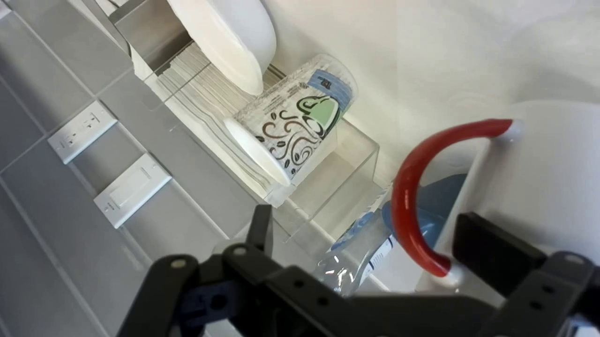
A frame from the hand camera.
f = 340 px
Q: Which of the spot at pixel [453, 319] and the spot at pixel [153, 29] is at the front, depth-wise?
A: spot at pixel [453, 319]
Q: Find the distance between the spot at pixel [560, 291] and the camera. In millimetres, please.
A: 88
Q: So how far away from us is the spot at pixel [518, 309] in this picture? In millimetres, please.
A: 80
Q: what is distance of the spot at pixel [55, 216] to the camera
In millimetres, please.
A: 547
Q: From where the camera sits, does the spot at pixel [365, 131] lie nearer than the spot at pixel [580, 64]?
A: No.
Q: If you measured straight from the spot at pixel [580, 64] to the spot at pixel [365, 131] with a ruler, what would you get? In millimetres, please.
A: 236
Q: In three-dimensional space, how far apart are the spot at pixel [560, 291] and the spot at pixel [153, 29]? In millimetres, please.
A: 524
